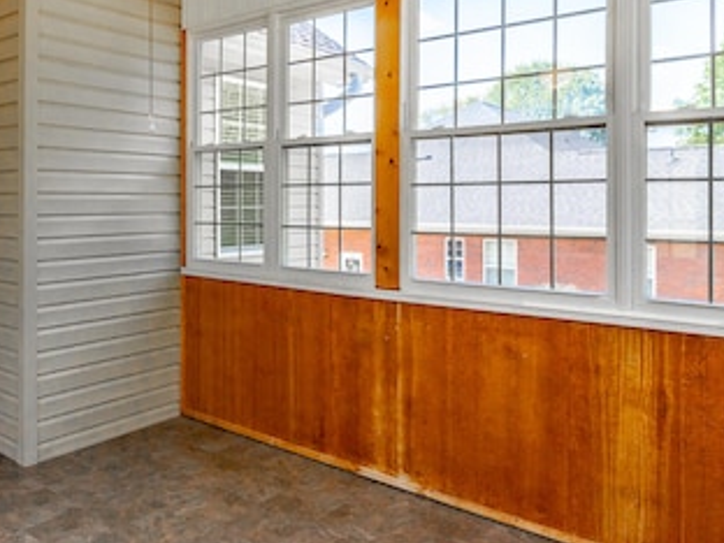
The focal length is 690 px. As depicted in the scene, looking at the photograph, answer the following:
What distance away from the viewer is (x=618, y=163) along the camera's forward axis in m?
3.04

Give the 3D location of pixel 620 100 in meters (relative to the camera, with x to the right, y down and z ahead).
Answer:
(1.01, -0.70, 3.00)

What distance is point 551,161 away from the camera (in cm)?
322

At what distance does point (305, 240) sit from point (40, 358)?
159 centimetres

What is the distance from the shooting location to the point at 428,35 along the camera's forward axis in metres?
3.45

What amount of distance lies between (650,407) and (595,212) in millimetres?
785

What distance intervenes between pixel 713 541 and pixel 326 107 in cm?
251

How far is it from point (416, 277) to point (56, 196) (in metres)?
1.96

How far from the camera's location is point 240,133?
419 cm

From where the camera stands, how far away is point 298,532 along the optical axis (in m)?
3.11

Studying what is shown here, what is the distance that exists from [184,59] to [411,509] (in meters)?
2.89

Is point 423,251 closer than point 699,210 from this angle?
No

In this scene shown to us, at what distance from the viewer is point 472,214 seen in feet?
11.2

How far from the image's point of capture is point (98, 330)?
3868 mm

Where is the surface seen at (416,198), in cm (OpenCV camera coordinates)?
(25, -37, 354)

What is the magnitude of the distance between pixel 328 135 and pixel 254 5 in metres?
0.93

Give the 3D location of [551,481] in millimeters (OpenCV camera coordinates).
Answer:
(754, 861, 3273)

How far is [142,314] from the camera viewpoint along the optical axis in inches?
164

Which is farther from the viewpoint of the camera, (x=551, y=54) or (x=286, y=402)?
(x=286, y=402)

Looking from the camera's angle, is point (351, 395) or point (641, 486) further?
point (351, 395)

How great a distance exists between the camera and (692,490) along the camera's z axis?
118 inches
